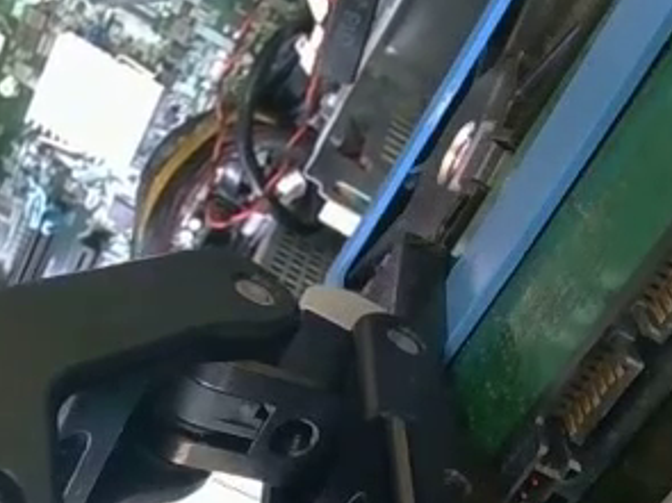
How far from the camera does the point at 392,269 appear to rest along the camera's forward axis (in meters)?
0.149

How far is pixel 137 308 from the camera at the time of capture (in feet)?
0.323

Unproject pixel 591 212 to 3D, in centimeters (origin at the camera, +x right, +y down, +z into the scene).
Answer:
(3.3, -0.5, 11.4)

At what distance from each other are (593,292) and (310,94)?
234mm

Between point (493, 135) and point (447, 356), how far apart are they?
5.2cm

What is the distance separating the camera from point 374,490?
0.089 meters

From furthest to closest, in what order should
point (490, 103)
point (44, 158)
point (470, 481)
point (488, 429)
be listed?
point (44, 158)
point (490, 103)
point (488, 429)
point (470, 481)

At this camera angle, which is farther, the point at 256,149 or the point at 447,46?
the point at 256,149

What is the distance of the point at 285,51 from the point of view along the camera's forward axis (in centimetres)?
34.1

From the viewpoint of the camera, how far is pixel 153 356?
0.095 metres

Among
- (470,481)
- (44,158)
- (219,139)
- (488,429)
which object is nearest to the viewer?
(470,481)

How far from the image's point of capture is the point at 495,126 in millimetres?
165

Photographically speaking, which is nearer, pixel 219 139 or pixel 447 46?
pixel 447 46

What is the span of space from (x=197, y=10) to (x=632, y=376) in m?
0.316

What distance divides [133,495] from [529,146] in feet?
0.263

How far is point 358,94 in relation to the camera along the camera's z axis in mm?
252

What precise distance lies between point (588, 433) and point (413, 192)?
0.098m

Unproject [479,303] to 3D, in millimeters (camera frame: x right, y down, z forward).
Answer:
(21, 7, 128)

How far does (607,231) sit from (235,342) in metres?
0.046

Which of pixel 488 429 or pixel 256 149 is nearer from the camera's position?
pixel 488 429

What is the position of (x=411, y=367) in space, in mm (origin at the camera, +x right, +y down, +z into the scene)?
(9, 14, 109)

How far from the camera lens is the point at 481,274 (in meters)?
0.132

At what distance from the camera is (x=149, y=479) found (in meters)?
0.103
